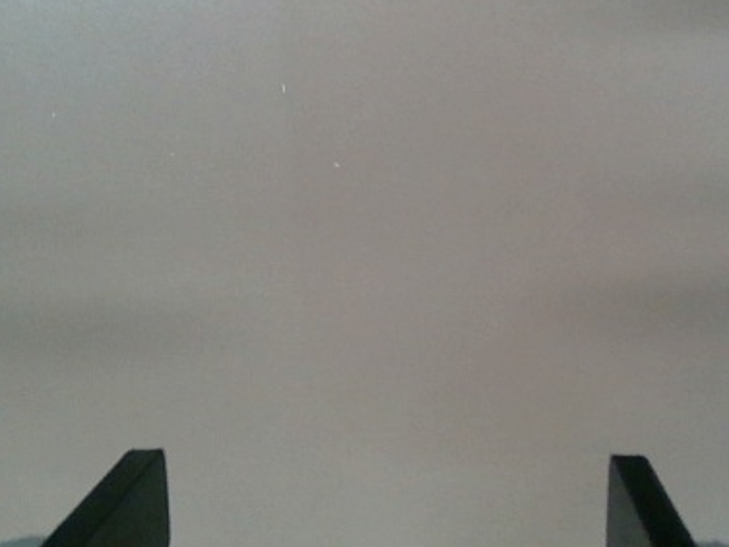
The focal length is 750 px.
Please report the distance between the lens and the spot at 681,235. In inches, please. Just the number.
Answer:
21.3
At what distance from the camera does the spot at 297,101 appear? In inches, please. Just the number.
Answer:
21.6
Now determine: the spot at 505,8 or the spot at 518,363, which is farther from the camera?
Answer:
spot at 518,363
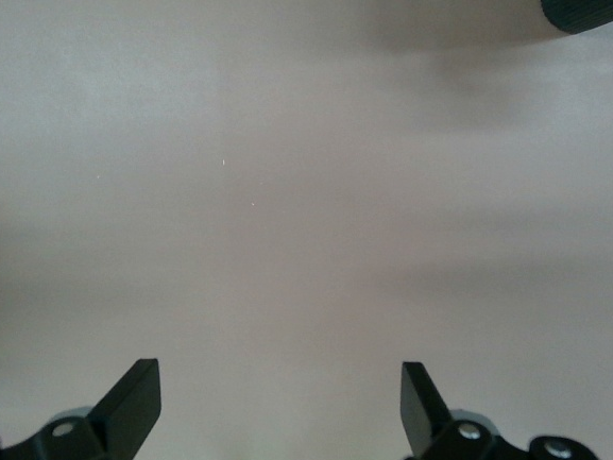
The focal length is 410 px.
Please report the distance between the lens and the spot at 224,305. In inches, please. Just the number.
Answer:
23.5
At what distance from the camera does the spot at 271,445 appear? In inches, please. Just the number.
Answer:
25.5
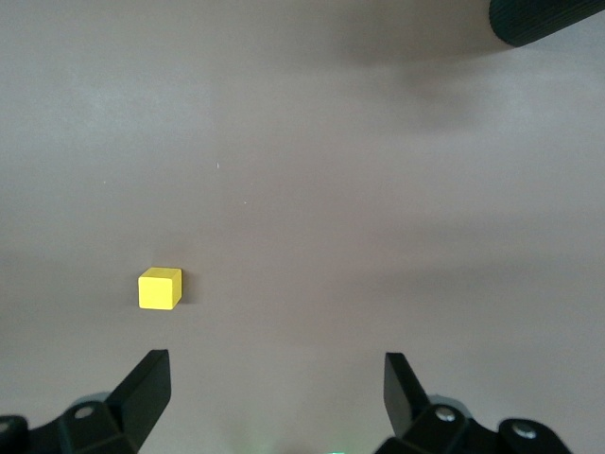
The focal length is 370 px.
Please report the distance between the lens and the spot at 181,286. In inches, please. Just the number.
Answer:
23.0
At what distance from the camera does the spot at 338,330 appear? In inches, please. Just the number.
Answer:
23.9
